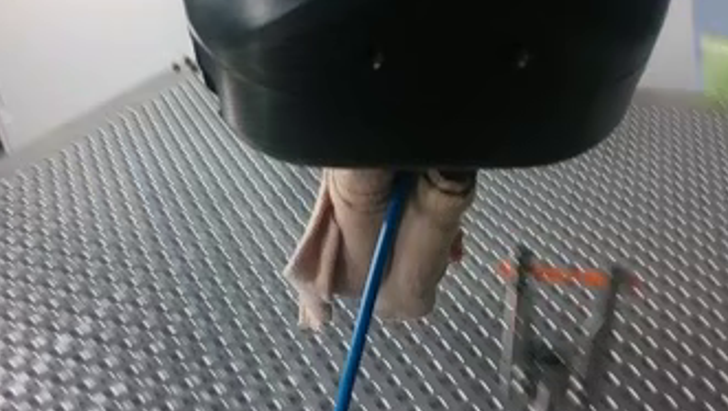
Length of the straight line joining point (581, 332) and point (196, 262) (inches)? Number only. 11.3
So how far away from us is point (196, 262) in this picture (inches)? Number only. 20.3
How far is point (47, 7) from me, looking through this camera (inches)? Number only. 62.6
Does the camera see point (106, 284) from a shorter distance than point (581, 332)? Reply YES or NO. NO
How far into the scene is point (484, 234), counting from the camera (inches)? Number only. 21.0
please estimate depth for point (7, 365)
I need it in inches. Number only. 16.6
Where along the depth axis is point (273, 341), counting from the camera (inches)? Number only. 17.0
